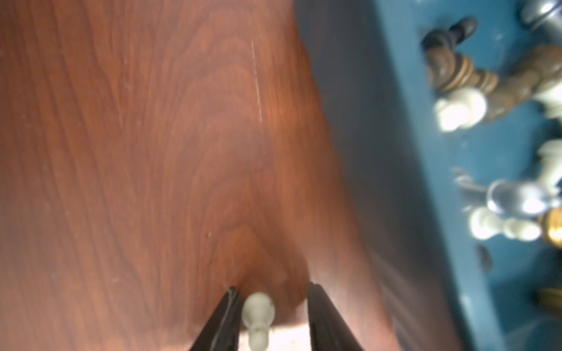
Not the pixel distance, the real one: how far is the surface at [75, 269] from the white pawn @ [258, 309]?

9.1 cm

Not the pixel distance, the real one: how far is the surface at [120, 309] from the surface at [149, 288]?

1.7 cm

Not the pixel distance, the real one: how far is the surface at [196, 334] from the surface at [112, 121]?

10.8 cm

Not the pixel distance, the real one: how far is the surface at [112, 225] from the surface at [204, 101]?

7.3 cm

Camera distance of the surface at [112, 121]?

9.5 cm

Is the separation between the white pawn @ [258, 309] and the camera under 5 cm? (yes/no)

No

